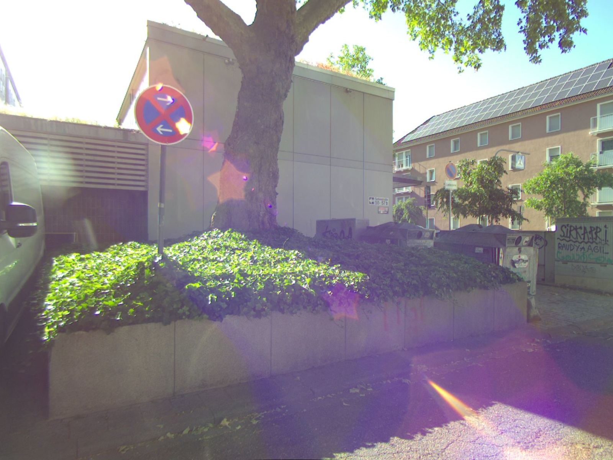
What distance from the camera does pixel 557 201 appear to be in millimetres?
27470

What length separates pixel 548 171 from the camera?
2563 cm

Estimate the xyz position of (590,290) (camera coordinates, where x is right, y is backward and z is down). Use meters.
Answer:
(7.38, -9.99, 1.52)

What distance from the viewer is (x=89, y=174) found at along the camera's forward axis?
11527mm

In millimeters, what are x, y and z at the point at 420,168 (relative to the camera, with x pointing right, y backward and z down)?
(13855, -46203, -7104)

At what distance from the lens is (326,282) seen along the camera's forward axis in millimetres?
4433

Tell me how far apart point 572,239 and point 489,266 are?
6343 millimetres

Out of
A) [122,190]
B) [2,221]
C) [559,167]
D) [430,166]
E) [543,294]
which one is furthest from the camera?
[430,166]

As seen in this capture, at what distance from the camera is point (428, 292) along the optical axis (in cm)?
522

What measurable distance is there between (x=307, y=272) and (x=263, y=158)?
399 cm

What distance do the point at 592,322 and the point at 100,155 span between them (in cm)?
1203

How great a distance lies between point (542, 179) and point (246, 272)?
88.0 ft

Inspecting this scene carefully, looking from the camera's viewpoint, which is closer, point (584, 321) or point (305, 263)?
point (305, 263)

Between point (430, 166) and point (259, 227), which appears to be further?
point (430, 166)

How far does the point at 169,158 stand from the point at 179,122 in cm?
791

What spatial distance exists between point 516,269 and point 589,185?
78.5 feet

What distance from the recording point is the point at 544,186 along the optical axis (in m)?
25.1

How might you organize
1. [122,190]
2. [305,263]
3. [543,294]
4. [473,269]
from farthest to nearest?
1. [122,190]
2. [543,294]
3. [473,269]
4. [305,263]

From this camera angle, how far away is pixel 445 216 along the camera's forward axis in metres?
43.3

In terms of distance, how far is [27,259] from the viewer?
5.69m

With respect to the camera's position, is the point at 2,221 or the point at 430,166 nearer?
the point at 2,221

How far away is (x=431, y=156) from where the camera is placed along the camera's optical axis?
44940 mm

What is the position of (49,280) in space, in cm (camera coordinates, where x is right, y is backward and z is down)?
(-294, -423, 55)
